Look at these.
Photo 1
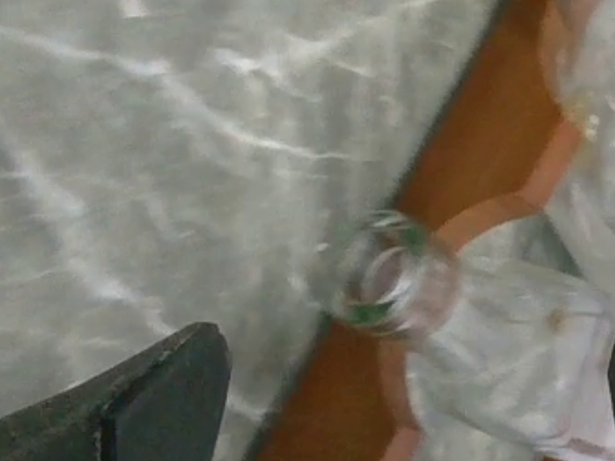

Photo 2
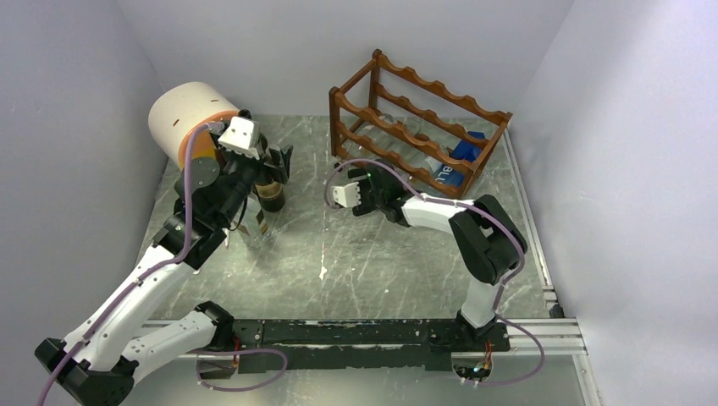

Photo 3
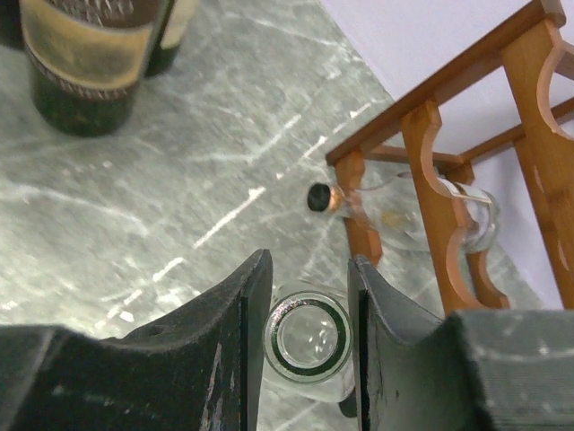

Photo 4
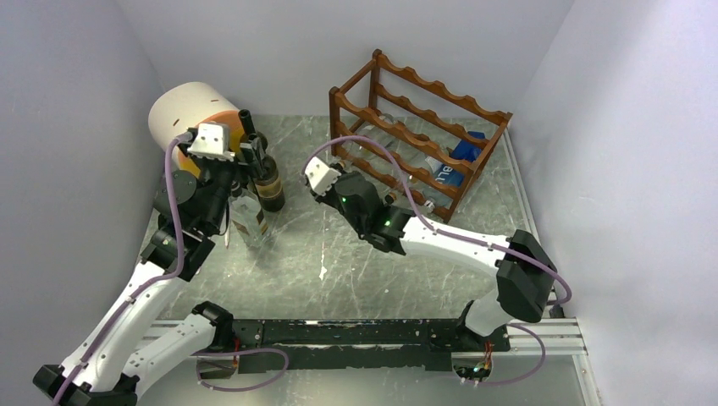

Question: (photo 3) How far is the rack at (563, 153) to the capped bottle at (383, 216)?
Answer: ~24.0 cm

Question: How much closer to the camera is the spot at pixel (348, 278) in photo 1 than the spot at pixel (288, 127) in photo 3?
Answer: 25.5 cm

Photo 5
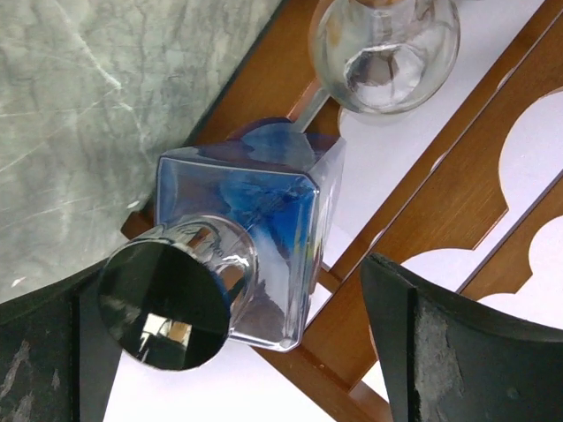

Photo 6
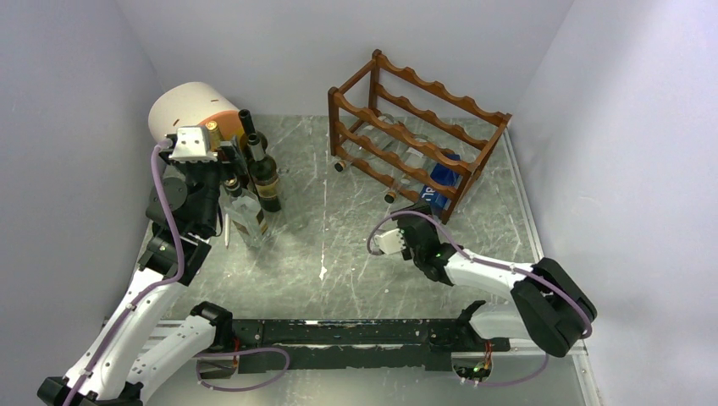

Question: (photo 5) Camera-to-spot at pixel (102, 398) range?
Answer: ~11.2 cm

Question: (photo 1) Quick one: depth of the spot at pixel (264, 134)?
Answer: ~19.8 cm

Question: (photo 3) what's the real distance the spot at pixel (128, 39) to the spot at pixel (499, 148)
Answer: ~44.9 cm

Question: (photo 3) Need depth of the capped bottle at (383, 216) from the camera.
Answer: ~46.4 cm

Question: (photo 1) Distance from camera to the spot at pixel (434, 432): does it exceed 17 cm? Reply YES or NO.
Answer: YES

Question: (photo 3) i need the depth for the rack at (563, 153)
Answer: ~23.6 cm

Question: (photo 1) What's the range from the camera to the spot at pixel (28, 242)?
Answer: ~16.7 cm

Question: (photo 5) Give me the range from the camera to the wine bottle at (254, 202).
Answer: ~11.9 cm

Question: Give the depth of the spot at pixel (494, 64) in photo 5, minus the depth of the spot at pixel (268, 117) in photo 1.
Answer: 16.9 cm

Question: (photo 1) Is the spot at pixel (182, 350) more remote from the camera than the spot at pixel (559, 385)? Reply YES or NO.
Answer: NO

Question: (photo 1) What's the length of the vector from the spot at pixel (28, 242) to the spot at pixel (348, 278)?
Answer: ~7.1 cm

